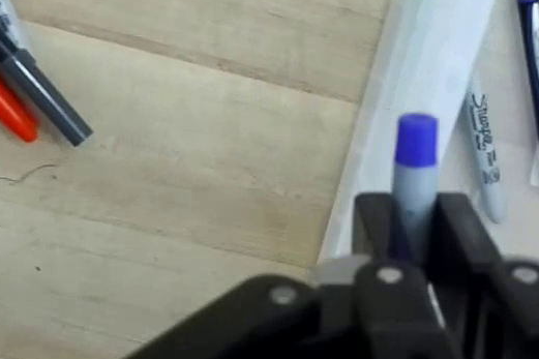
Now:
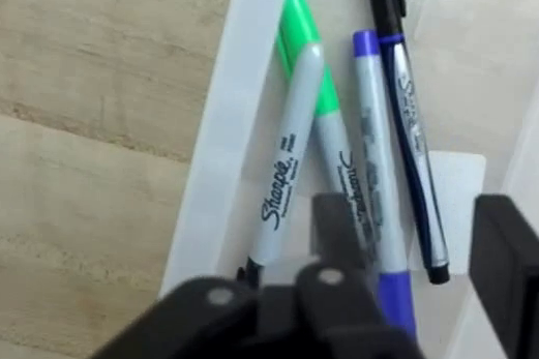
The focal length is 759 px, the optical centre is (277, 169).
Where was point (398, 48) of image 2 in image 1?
[535, 6]
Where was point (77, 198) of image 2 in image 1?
[265, 133]
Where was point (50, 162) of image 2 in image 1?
[244, 105]
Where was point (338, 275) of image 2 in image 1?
on the gripper
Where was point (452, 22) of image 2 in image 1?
out of view
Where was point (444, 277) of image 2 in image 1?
out of view
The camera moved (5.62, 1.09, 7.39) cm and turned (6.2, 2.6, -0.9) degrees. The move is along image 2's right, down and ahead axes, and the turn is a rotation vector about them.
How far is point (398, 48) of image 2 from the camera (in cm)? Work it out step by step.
In image 1: (535, 6)
Lens distortion: small
With the camera's turn undone = (535, 6) rotated by (-6.2, -2.6, 0.9) degrees = (495, 96)
Parallax in x = 495 - 398 = 97 px
Pixels from centre = 495 - 277 = 218 px
Depth = (focal length × move right - pixels from centre × move ahead) / parallax = (759 × 5.62 - 218 × 7.39) / 97 = (4265.58 - 1611.02) / 97 = 2654.56 / 97 = 27.4 cm
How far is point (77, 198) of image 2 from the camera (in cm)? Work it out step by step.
In image 1: (265, 133)
Lens distortion: small
With the camera's turn undone = (265, 133) rotated by (-6.2, -2.6, 0.9) degrees = (230, 215)
Parallax in x = 230 - 77 = 153 px
Pixels from centre = 230 - 277 = -47 px
Depth = (focal length × move right - pixels from centre × move ahead) / parallax = (759 × 5.62 - (-47) × 7.39) / 153 = (4265.58 - (-347.33)) / 153 = 4612.91 / 153 = 30.1 cm
